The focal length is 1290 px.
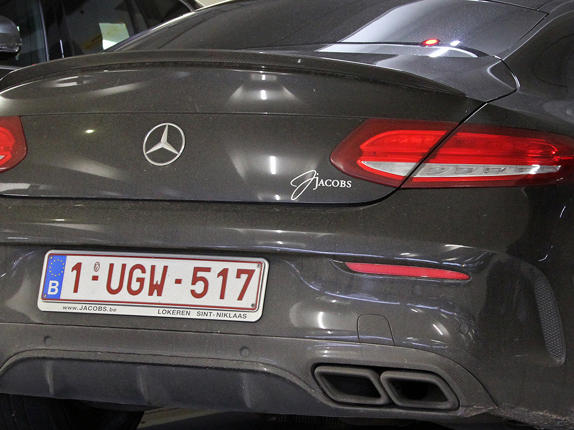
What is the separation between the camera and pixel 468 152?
111 inches

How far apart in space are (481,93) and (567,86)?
16.7 inches

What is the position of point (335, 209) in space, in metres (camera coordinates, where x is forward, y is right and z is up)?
(2.82, 0.11, 0.01)

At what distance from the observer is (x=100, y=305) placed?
9.77ft

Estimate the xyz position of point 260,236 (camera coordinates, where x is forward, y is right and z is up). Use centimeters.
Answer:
(284, -6, -5)

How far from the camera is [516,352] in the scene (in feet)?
9.21

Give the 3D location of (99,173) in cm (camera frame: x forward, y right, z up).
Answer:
(304, -44, 10)

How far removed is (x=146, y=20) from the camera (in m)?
5.96

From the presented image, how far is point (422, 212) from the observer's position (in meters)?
2.78

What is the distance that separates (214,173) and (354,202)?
339 mm

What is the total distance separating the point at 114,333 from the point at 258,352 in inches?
14.1

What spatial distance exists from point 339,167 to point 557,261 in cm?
53

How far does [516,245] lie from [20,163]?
1211mm

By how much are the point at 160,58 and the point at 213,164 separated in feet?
1.17

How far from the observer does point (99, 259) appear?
2.99 meters

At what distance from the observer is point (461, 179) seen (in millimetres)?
2797

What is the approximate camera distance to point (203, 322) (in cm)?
289

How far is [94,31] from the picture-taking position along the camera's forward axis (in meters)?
5.59
